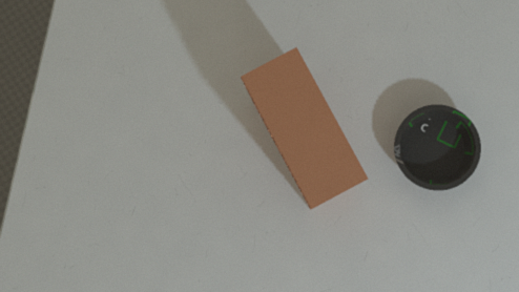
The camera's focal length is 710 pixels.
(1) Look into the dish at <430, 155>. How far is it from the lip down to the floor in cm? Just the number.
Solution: 1.3
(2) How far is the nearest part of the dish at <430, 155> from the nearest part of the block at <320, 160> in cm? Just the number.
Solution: 2.6
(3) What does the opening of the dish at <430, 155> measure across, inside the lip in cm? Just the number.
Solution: 4.8
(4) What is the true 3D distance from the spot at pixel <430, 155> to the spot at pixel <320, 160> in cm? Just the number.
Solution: 10.2
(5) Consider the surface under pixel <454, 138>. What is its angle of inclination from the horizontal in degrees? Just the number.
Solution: 1
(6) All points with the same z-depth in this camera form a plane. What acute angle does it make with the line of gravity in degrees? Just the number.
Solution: 84
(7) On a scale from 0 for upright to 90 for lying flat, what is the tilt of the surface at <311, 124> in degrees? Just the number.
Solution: 90
